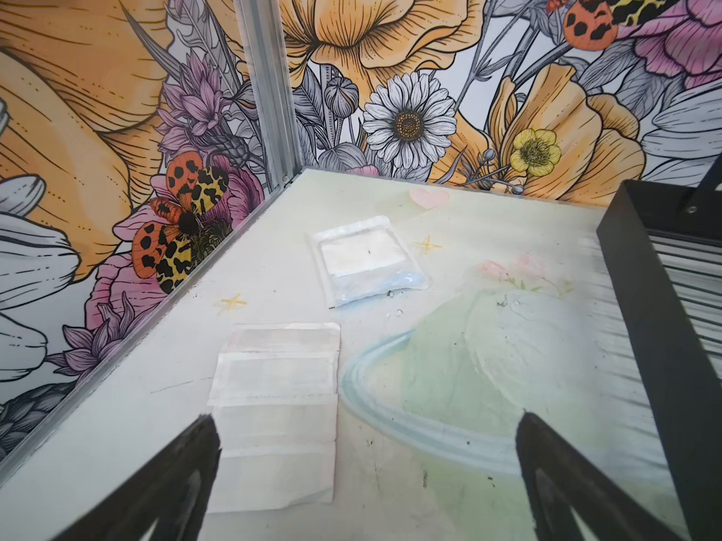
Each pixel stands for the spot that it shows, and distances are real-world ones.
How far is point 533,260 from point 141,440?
0.343 meters

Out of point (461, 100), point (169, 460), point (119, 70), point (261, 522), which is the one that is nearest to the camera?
point (169, 460)

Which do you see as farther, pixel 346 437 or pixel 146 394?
pixel 146 394

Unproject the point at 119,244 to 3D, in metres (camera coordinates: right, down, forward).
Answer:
(-0.220, -0.023, 0.284)

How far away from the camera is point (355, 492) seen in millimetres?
173

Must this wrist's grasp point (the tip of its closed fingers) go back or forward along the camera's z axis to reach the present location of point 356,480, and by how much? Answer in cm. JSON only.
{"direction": "forward", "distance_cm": 8.1}

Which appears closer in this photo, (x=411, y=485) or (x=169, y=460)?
(x=169, y=460)

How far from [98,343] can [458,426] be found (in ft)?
1.034

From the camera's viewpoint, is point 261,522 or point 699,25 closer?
point 261,522

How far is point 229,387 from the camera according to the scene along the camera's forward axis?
0.217m

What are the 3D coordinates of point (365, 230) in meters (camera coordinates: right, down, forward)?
(0.005, -0.043, 0.338)

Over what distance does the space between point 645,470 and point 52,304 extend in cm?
41.8

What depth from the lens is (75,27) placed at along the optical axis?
22.0cm

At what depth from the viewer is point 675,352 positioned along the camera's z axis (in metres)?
0.169

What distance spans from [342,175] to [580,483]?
41.3 centimetres

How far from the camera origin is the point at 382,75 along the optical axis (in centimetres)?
38.8

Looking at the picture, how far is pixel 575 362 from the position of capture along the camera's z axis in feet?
0.728

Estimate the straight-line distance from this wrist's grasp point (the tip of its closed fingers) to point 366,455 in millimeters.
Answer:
106

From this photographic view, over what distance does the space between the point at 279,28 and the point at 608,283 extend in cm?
46.6

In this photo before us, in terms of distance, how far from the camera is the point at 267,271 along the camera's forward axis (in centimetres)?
30.1

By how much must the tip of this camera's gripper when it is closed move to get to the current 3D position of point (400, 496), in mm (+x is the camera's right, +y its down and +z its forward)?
(20, 68, 75)

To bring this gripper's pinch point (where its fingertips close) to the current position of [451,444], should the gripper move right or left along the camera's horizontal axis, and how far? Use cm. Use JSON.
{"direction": "right", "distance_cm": 5.4}

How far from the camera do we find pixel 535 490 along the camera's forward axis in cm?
8.9

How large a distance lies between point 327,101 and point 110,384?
0.391 meters

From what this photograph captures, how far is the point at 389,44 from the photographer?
364 millimetres

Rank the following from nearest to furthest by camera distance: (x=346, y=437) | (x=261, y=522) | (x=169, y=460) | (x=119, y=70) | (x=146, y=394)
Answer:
(x=169, y=460), (x=261, y=522), (x=346, y=437), (x=146, y=394), (x=119, y=70)

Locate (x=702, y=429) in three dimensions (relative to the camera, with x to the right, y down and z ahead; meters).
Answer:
(0.167, 0.072, 0.146)
